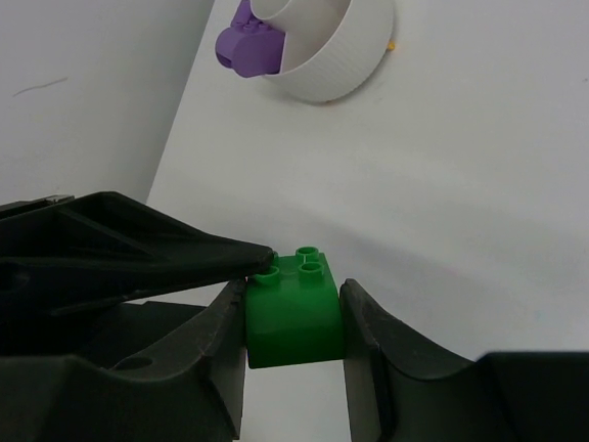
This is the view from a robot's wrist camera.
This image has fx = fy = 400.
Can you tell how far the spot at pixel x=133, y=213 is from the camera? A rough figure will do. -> 0.16 m.
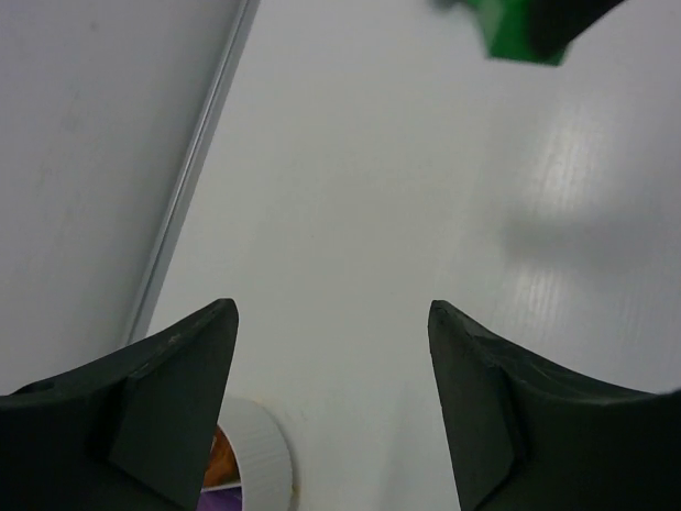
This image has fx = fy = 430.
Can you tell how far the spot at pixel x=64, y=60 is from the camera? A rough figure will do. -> 0.45 m.
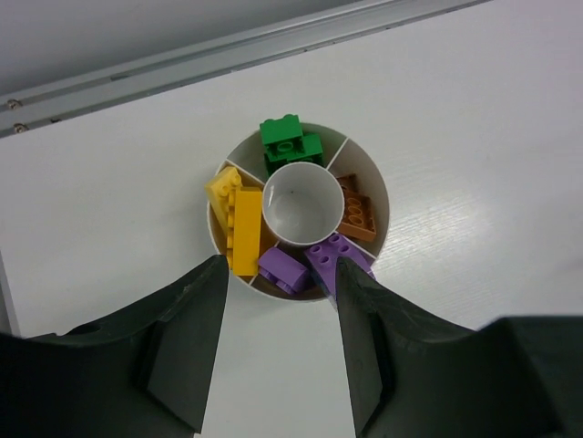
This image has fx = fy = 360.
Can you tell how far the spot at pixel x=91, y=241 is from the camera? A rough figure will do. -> 0.36 m.
